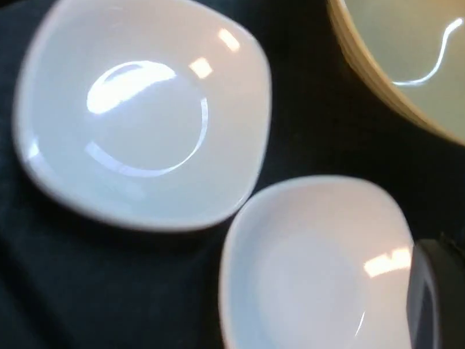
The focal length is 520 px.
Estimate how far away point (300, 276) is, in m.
0.302
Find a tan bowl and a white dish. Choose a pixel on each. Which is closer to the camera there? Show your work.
Tan bowl: at (461, 13), depth ≈ 41.3 cm
White dish: at (142, 113), depth ≈ 28.6 cm
Depths: 28.6 < 41.3
Closer to the camera: white dish
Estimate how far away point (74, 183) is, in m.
0.248
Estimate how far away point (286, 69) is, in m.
0.349
